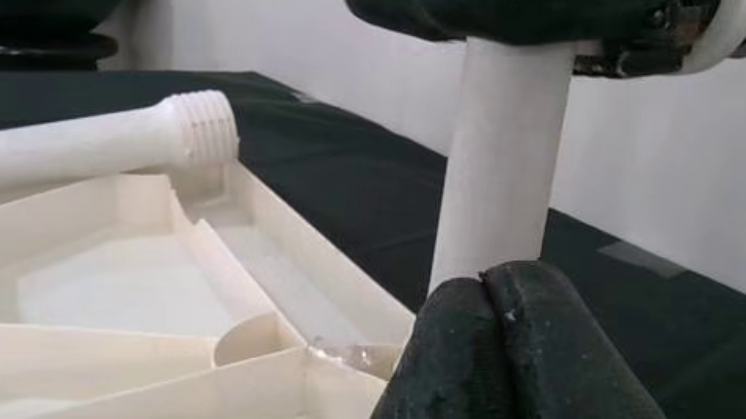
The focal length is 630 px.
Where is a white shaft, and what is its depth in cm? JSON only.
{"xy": [187, 131], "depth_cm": 41.3}
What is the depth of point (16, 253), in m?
0.339
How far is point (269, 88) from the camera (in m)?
0.802
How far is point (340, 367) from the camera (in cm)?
24.7
